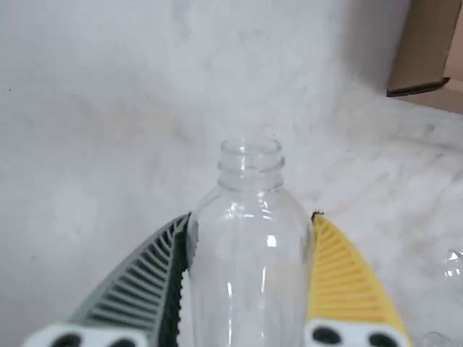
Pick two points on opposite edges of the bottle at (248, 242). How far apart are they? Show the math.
True span ≈ 4.3 cm
Edge pixels: (187, 242), (310, 242)
Span in the image = 310 − 187 = 123 px
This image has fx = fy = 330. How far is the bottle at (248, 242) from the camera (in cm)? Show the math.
Depth = focal length × true span ÷ span in the image = 330 × 4.3 ÷ 123 = 11.5 cm
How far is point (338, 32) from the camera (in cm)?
17.8
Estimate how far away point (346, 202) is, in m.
0.192
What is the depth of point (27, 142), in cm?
19.2
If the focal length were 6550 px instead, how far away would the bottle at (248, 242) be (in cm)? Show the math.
Depth = focal length × true span ÷ span in the image = 6550 × 4.3 ÷ 123 = 229.0 cm
